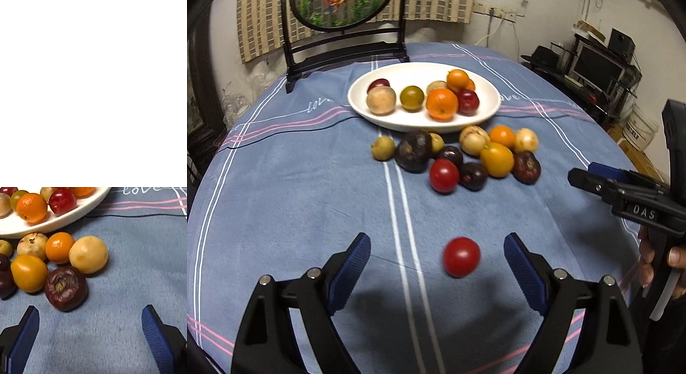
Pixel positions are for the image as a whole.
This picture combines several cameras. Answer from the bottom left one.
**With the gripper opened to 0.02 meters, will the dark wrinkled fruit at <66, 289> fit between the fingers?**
No.

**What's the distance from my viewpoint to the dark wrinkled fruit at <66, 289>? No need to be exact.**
Approx. 0.17 meters.

